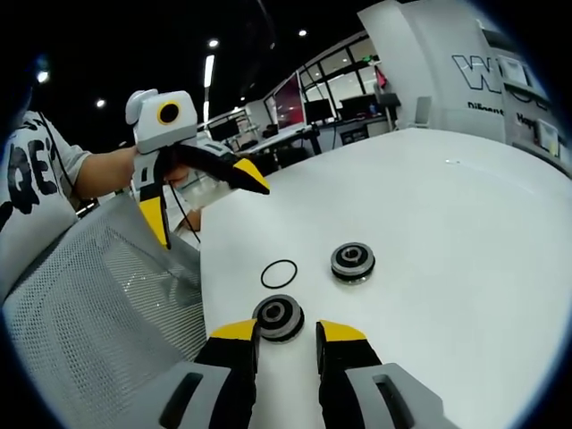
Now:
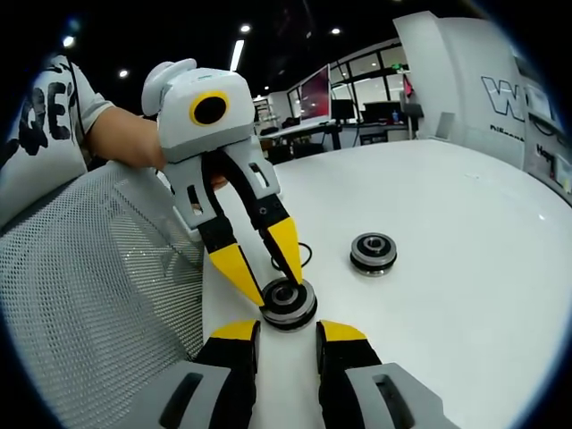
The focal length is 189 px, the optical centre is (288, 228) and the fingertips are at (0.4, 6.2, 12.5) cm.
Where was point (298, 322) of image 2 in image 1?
[289, 334]
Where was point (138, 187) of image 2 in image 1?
[131, 222]
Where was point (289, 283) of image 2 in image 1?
[277, 301]
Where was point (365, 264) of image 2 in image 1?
[345, 274]
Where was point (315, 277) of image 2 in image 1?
[301, 291]
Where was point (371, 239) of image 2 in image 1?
[348, 250]
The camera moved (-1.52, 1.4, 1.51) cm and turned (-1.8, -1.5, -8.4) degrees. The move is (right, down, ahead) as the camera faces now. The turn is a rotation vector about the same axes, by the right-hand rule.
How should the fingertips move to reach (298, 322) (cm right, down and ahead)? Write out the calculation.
Match in image 1: (289, 334)
Lens distortion: too large to triangulate
Depth by eye ~ 11.6 cm
Right of the camera ~ 0.7 cm
Down from the camera ~ 6.4 cm
From the fingertips = (right, down, depth) - fingertips = (0.7, 6.4, 11.6) - (0.4, 6.2, 12.5) = (0.3, 0.2, -0.9) cm
Would the fingertips close on that exact spot? yes
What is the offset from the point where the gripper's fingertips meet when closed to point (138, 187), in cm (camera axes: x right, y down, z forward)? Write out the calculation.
Match in image 1: (131, 222)
Lens distortion: too large to triangulate
Depth by eye ~ 20.5 cm
Right of the camera ~ -21.7 cm
Down from the camera ~ -6.0 cm
From the fingertips = (right, down, depth) - fingertips = (-21.7, -6.0, 20.5) - (0.4, 6.2, 12.5) = (-22.1, -12.2, 8.0) cm
Would the fingertips close on that exact spot? no
